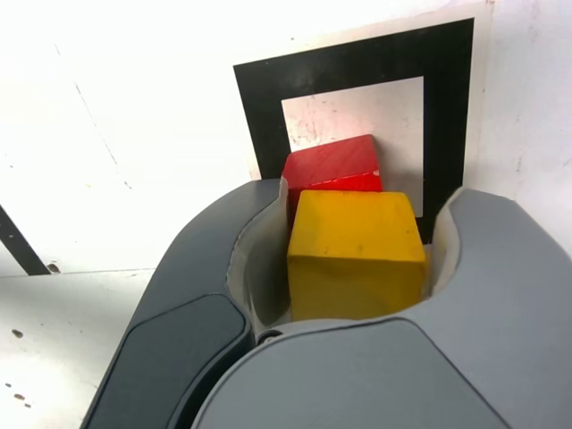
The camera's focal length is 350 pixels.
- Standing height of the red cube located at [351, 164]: 39 millimetres
